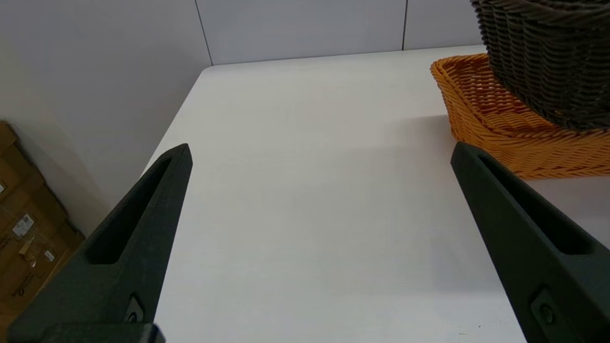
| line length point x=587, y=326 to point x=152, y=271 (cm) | 9 |
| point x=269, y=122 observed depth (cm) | 53 |
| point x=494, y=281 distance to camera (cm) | 31 |
